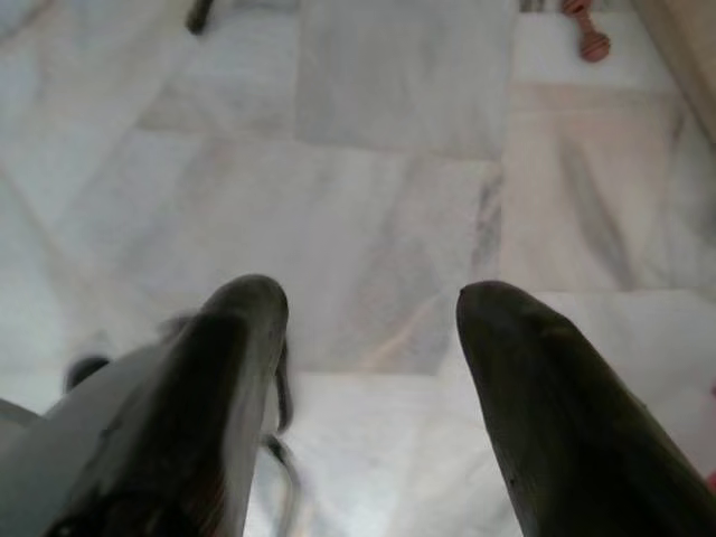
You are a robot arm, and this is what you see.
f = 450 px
**I need to know if the point at (441, 375) is closer than 10 inches to the camera.**
No

**Hey, which is nearer the camera, the point at (191, 190) or the point at (606, 123)?**
point at (191, 190)

**Now find how far the point at (347, 365) is from the point at (341, 228). Answer in inches. Leave out the unit.**
7.7

**How far away from the viewer does the point at (336, 294) sit (inches)? Leave out the unit.**
25.4

**Give an estimate of the distance between the point at (336, 294) and the point at (606, 123). Answer in inches. Leave out the unit.**
21.4

**what is distance of the point at (341, 228) to the camera
Answer in inches. Leave out the unit.**
25.6

